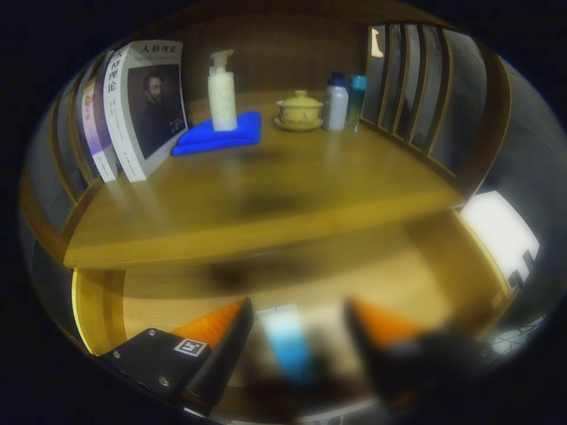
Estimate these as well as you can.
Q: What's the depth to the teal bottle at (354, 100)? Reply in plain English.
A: It's roughly 28.7 centimetres from the lens.
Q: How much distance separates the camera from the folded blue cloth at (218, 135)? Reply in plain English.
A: Maybe 25.5 centimetres.
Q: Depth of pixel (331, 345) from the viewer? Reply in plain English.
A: That's 16.1 centimetres.
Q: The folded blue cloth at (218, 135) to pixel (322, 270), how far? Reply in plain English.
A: ~26.2 centimetres
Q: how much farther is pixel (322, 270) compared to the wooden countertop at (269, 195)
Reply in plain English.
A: Around 6.0 centimetres, I think.
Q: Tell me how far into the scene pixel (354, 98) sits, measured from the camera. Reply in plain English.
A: Its depth is about 28.6 centimetres.
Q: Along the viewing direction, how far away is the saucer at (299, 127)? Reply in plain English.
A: Roughly 29.6 centimetres.
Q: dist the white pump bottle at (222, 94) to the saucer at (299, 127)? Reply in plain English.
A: About 14.4 centimetres, straight-line.
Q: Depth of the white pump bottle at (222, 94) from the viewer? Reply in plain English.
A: I'd estimate 23.7 centimetres.
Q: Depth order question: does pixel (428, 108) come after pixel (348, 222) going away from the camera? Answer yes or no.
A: Yes
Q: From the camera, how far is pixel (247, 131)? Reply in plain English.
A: 27.1 centimetres from the camera.
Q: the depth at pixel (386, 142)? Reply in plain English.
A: Somewhere near 29.5 centimetres.
